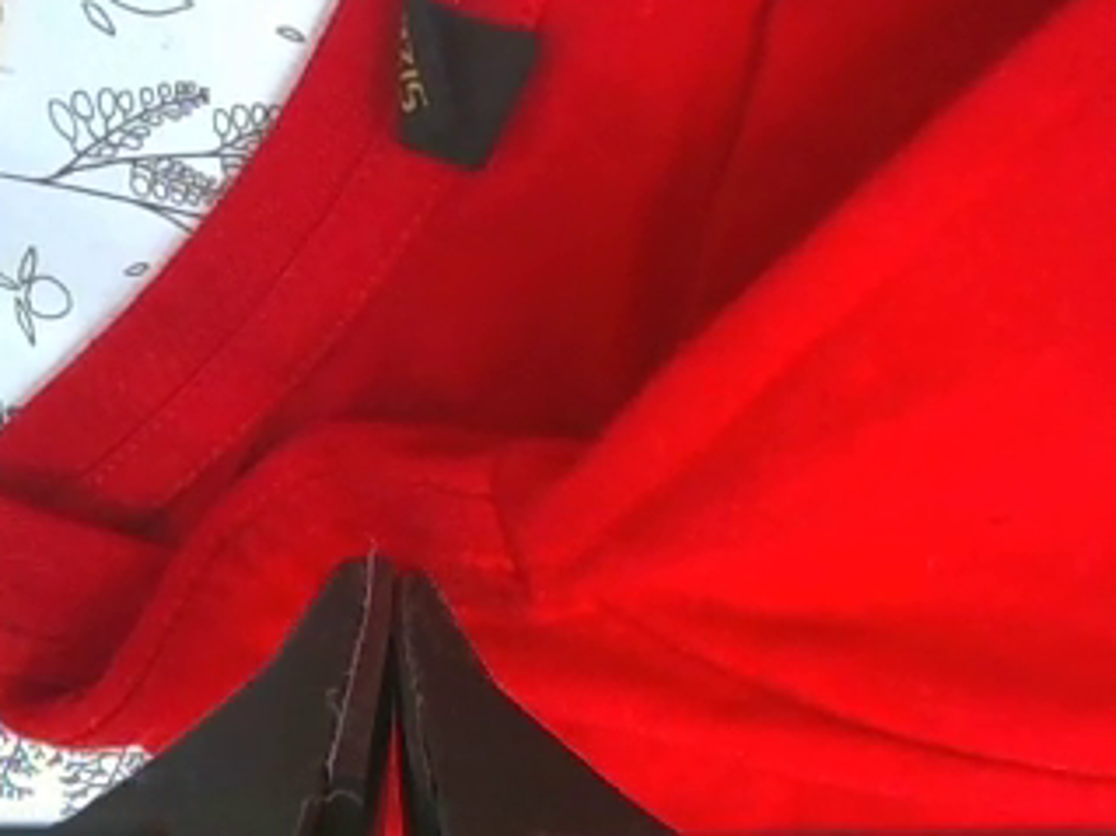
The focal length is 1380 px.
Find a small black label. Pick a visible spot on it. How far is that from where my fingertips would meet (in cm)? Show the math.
Where the fingertips would meet: at (383, 602), depth ≈ 14.9 cm
Small black label: at (467, 64), depth ≈ 15.4 cm
Forward = object depth - fingertip depth = 15.4 - 14.9 = 0.5 cm
Right of the fingertips ≈ 0.9 cm
Down from the fingertips ≈ -6.0 cm
Distance = √(forward² + right² + down²) = √(0.5² + 0.9² + (-6.0)²) = 6.1 cm
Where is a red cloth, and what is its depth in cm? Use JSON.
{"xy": [956, 386], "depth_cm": 17.0}
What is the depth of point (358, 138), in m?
0.158
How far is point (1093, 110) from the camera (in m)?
0.155
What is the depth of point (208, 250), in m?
0.164
